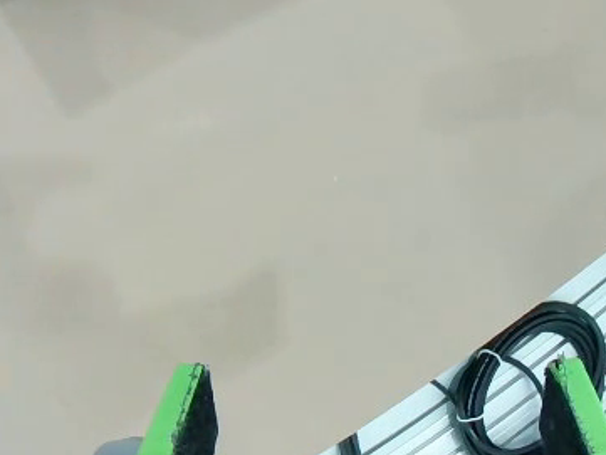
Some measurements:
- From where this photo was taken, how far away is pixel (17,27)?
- 27.0 centimeters.
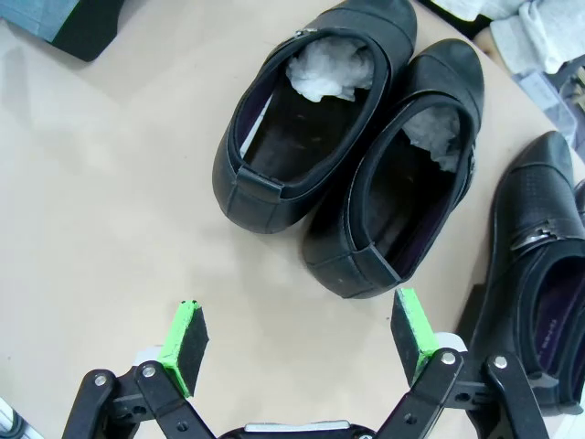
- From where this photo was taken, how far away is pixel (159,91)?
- 24.8 centimeters.
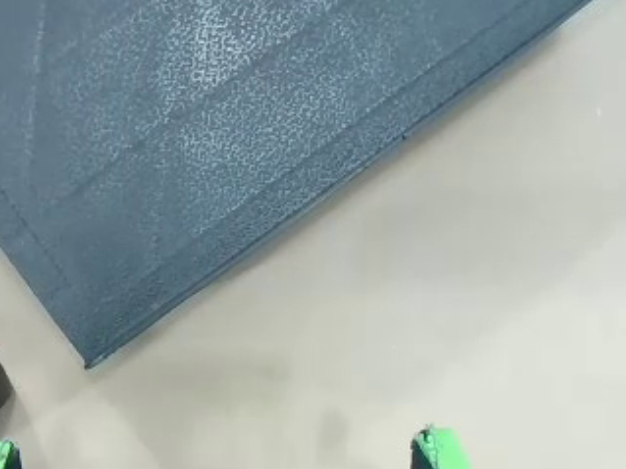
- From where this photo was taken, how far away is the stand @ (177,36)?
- 18.6 centimeters.
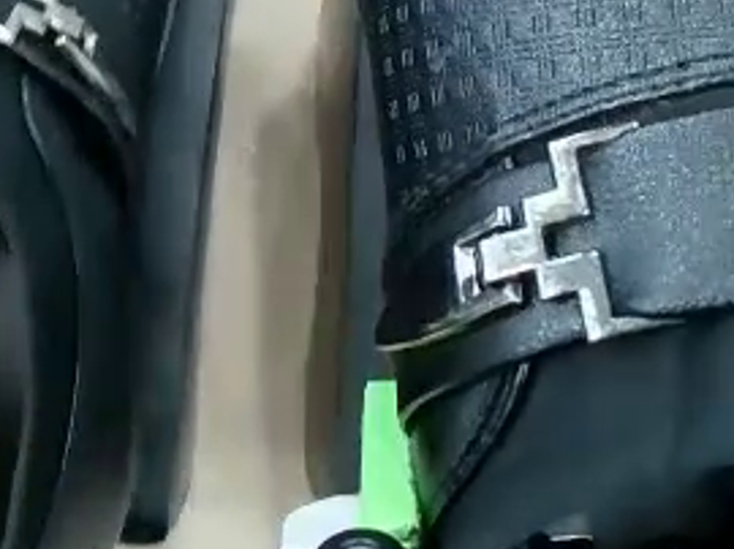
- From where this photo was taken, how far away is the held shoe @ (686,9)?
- 8.9 centimeters.
